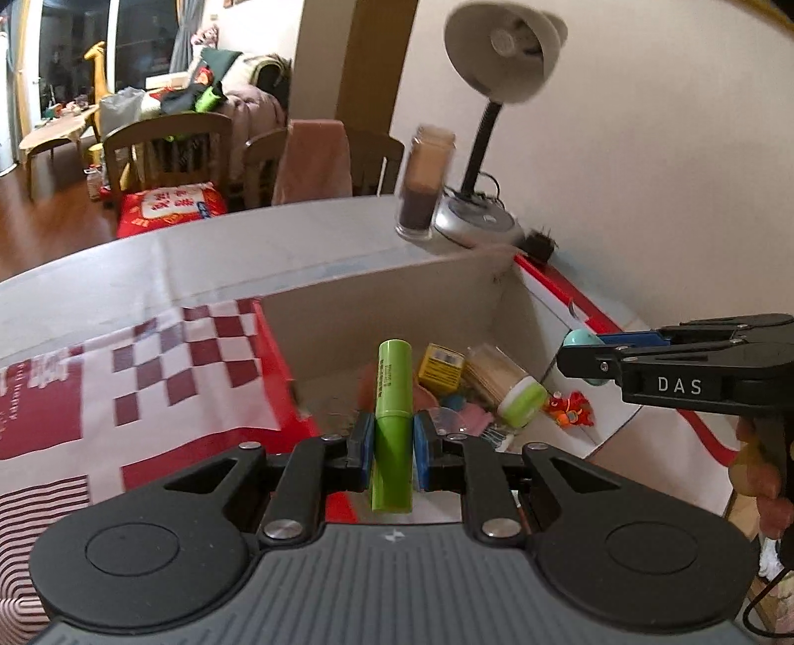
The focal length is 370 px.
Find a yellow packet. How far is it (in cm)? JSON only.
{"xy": [439, 367], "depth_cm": 29.1}
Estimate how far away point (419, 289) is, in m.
0.348
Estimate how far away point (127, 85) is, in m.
2.711
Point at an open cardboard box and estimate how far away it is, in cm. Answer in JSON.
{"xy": [377, 303], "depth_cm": 33.0}
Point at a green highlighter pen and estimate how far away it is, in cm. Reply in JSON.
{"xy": [393, 397], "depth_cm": 15.4}
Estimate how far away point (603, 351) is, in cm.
17.2
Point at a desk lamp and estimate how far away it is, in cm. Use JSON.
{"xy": [501, 55], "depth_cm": 34.4}
